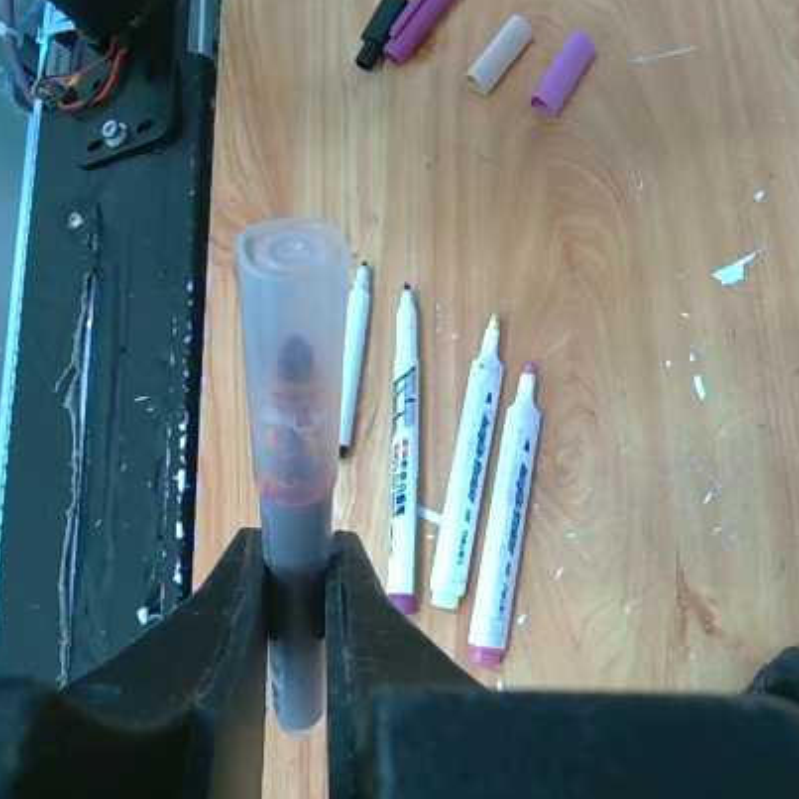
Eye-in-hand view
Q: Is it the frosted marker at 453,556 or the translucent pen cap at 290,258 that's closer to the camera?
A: Between the frosted marker at 453,556 and the translucent pen cap at 290,258, the one that comes first in depth is the translucent pen cap.
